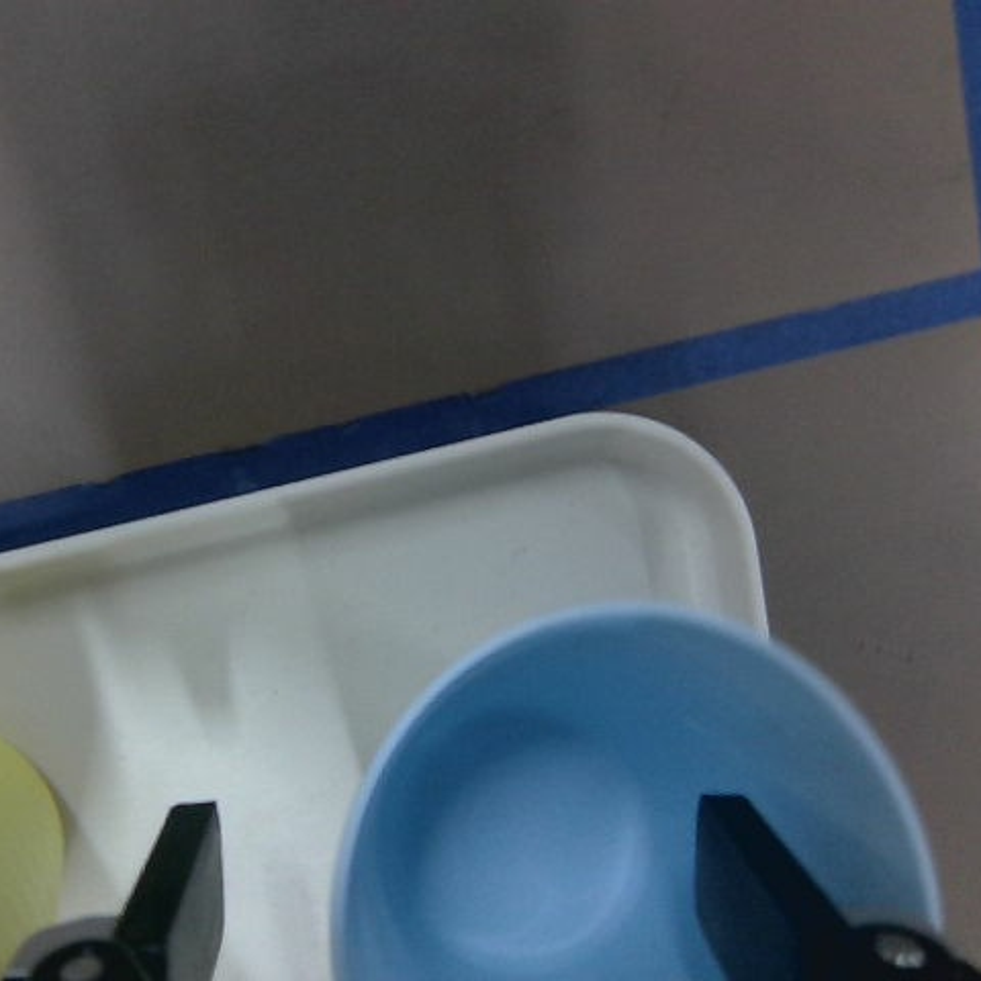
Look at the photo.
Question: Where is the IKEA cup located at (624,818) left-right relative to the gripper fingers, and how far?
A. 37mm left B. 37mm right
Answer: B.

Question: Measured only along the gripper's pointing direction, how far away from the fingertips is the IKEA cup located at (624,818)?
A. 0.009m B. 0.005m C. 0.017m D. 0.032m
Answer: D.

